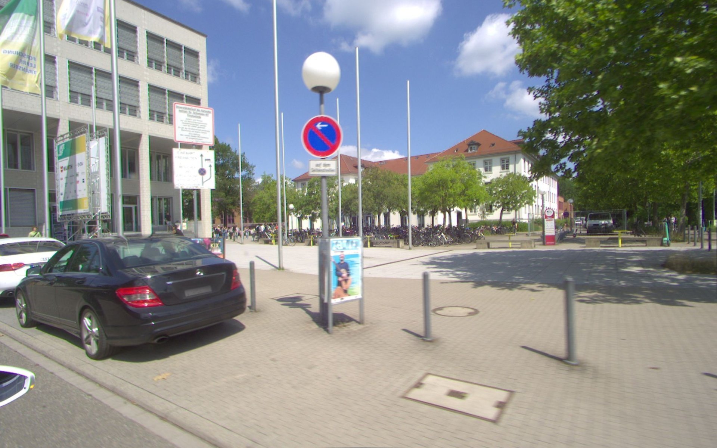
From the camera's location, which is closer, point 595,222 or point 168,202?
point 595,222

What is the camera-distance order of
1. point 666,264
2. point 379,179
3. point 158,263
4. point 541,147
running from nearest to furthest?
point 158,263, point 666,264, point 541,147, point 379,179

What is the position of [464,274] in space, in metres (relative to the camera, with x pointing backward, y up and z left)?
(-10.60, -1.22, -3.06)

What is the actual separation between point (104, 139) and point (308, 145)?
46.6 feet

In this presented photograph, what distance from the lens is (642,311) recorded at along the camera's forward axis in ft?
18.4

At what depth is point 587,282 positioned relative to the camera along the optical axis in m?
8.39

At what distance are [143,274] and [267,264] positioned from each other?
11537 millimetres

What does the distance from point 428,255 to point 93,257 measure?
1513 centimetres

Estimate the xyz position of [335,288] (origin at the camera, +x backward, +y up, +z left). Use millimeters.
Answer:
(-4986, -747, 318)

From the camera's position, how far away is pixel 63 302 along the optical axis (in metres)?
4.97

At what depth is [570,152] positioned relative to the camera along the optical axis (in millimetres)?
11732

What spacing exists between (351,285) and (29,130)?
35.3m

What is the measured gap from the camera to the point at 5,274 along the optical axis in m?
7.42

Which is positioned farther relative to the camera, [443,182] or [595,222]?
[595,222]

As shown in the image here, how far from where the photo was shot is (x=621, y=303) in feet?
20.5

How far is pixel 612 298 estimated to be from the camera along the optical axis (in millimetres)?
6629

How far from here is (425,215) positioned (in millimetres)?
50962

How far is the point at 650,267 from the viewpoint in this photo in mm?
9954

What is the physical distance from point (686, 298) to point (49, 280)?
10183mm

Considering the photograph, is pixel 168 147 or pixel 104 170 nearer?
pixel 104 170

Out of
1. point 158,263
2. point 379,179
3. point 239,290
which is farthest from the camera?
point 379,179

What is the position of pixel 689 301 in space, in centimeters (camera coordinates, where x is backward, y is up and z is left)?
(-609, -112, -550)

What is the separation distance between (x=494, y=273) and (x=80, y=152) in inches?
653
